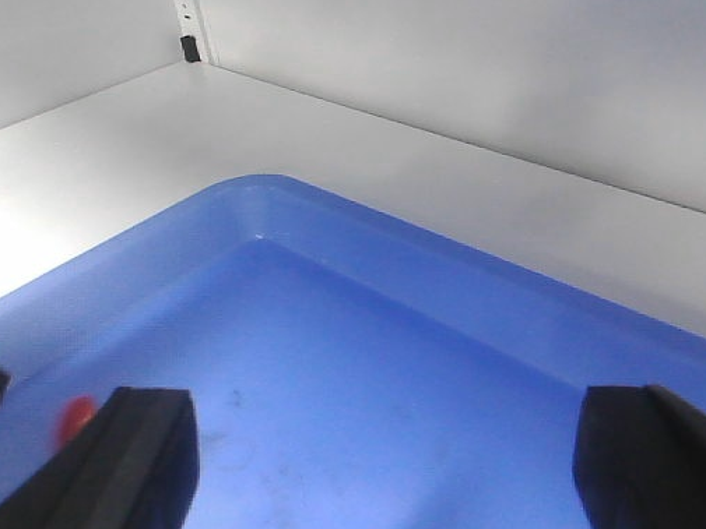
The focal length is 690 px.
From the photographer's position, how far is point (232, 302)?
0.342 meters

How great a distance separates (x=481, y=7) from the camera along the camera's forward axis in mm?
413

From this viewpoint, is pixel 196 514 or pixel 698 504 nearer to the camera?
pixel 698 504

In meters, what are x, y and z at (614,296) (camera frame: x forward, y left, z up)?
(0.320, -0.123, -0.015)

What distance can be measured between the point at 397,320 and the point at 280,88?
32.1 cm

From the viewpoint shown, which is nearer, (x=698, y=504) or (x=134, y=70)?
(x=698, y=504)

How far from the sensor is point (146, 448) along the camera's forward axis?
9.1 centimetres

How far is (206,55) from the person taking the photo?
0.643 m

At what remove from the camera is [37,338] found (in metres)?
0.320

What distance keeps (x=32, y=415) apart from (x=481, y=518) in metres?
0.189

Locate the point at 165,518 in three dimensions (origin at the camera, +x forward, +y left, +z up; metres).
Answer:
(0.094, 0.025, -0.034)

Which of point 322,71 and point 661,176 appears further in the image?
point 322,71

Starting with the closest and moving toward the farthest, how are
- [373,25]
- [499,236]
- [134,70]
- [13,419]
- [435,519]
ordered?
1. [435,519]
2. [13,419]
3. [499,236]
4. [373,25]
5. [134,70]

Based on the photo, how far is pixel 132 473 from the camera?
0.086 meters

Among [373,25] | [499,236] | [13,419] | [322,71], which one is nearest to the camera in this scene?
[13,419]

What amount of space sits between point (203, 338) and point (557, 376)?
15.8 centimetres

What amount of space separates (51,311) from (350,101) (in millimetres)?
294

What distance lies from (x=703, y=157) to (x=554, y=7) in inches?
4.55

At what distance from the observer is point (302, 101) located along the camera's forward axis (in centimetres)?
54.9

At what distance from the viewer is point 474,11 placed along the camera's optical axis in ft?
1.372

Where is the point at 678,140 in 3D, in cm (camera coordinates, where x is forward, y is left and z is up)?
(36.6, -17.5, 6.7)

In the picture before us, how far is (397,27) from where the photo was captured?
46.7cm

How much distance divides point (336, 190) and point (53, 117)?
0.922ft
